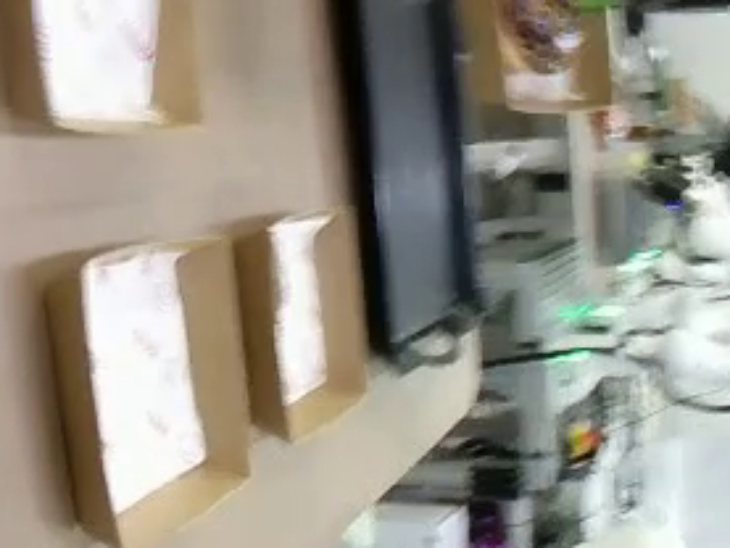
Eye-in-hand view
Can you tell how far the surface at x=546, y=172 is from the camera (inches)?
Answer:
114.3 inches.
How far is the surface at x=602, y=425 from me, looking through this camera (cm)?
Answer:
282.7 centimeters.
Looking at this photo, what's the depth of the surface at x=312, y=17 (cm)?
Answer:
72.1 centimeters.
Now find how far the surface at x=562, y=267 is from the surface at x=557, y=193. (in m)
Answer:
0.286 meters.
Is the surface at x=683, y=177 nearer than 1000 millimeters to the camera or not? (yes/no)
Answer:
No.
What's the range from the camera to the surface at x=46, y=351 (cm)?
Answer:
42.4 centimeters.
